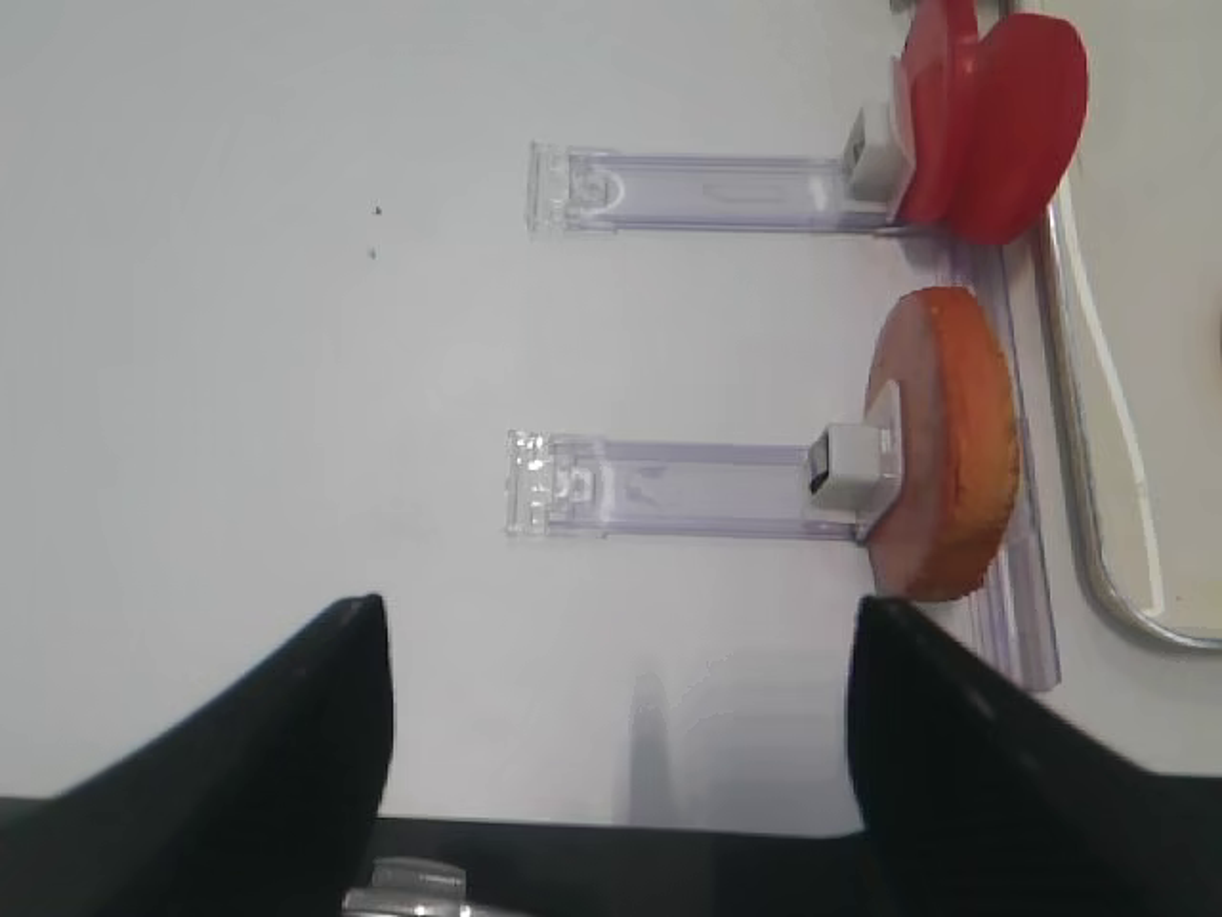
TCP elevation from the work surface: 20.2 cm.
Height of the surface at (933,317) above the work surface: 9.1 cm.
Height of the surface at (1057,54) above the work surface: 8.2 cm.
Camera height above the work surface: 32.5 cm.
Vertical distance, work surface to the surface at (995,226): 4.1 cm.
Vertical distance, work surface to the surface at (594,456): 0.0 cm.
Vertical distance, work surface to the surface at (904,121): 4.5 cm.
